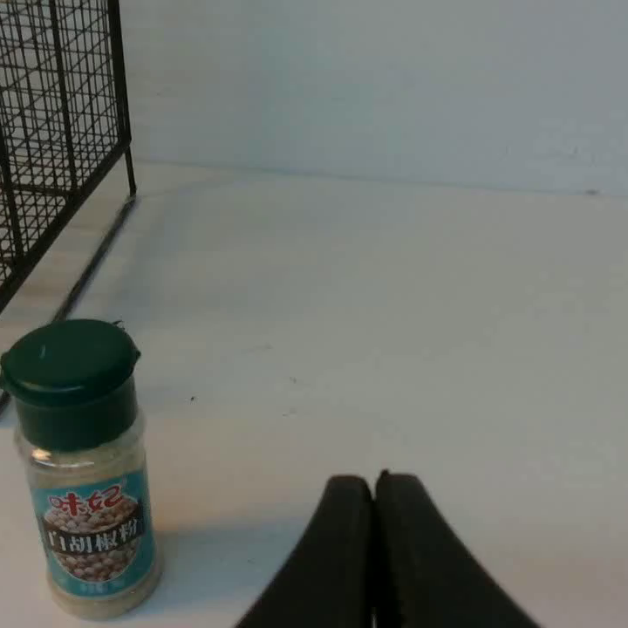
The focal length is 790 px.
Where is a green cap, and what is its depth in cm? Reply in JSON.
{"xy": [65, 376], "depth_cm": 22.1}
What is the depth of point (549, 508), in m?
0.331
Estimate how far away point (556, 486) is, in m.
0.341
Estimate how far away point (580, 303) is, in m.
0.464
